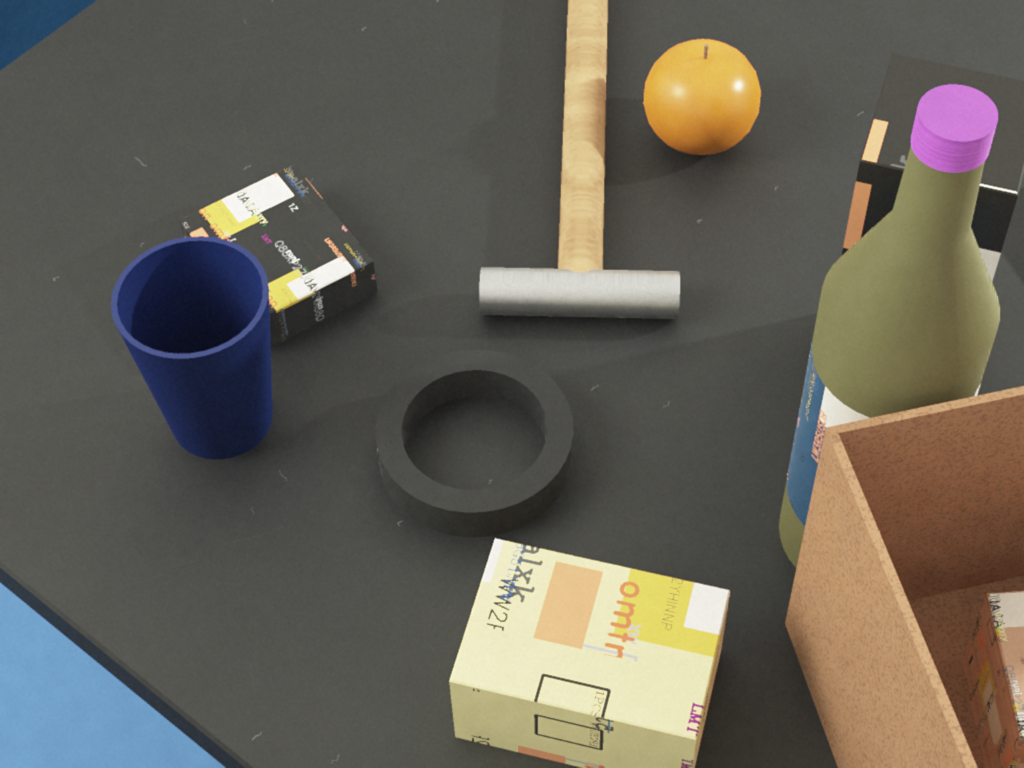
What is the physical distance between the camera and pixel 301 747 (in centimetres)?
85.9

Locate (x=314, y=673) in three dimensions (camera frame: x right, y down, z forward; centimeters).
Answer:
(-9.7, 14.2, 88.2)

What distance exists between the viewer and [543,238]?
3.427ft

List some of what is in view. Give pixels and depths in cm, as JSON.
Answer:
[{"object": "hammer", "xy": [582, 208], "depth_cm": 102.4}, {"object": "bottle", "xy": [903, 298], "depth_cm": 73.5}]

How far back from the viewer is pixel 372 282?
1013 millimetres

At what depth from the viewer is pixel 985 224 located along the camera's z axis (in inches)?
32.26

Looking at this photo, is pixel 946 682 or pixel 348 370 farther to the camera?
pixel 348 370

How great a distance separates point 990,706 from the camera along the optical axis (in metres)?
0.825

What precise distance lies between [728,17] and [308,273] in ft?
1.124

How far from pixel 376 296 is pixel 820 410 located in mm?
310

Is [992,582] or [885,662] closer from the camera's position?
[885,662]

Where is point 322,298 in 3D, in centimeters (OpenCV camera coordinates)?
(-10.5, -4.7, 99.7)

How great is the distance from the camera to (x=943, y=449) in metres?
0.784

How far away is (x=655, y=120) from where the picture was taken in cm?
105.4

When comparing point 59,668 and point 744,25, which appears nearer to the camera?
point 744,25

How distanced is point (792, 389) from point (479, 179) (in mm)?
233

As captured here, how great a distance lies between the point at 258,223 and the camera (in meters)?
1.018

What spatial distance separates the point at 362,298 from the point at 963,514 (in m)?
0.363
